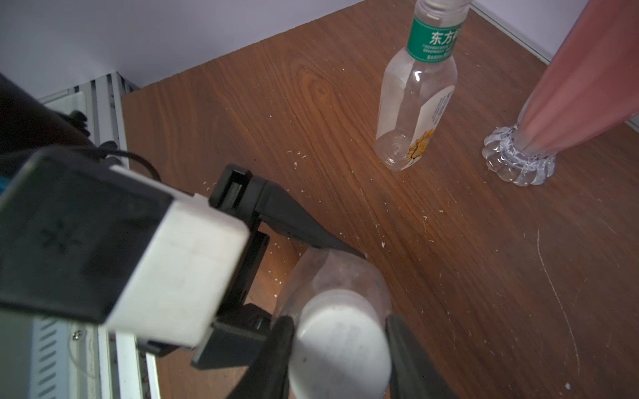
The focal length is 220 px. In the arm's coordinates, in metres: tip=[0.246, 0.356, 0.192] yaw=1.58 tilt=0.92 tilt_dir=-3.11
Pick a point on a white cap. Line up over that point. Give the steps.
White cap: at (340, 355)
Spot straight below the gripper: (332, 328)
Offset right in the image ≈ 0.004 m
Offset up in the image ≈ -0.007 m
Image right, in the arm's axes = (cos(yaw), sin(yaw)) = (cos(1.58), sin(1.58)) = (-0.009, 1.000)
Image up, in the arm's axes = (-sin(yaw), cos(yaw)) = (-1.000, -0.009)
Move = offset right · image right + offset up · image up = 0.004 · (-0.009, 1.000) + (-0.007) · (-1.000, -0.009) = (0.007, 0.004) m
Target = tip + move = (0.246, 0.356) + (0.007, 0.004) = (0.253, 0.360) m
Distance to move = √(0.007² + 0.004²) = 0.008 m
Lined up already (within 0.02 m)? 0.008 < 0.02, so yes
